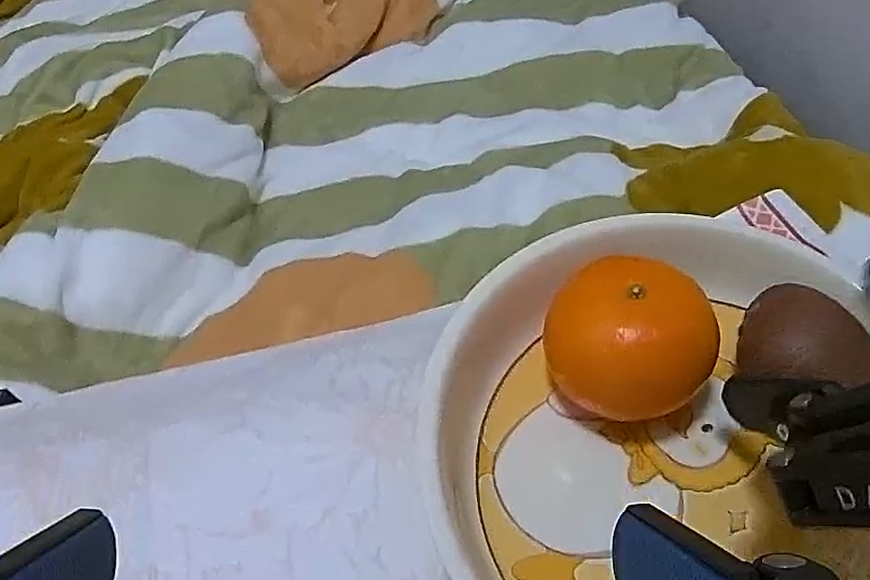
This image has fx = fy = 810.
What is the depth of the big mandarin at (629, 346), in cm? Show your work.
Real size ≈ 5.5 cm
Opposite edges: (621, 423), (640, 256)
Size in pixels = √((640 - 621)² + (423 - 256)²) = 168 px
Depth = focal length × real size / size in pixels = 810 × 5.5 / 168 = 26.5 cm
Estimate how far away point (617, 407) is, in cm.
25.0
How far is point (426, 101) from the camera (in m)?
0.72
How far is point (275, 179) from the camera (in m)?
0.67
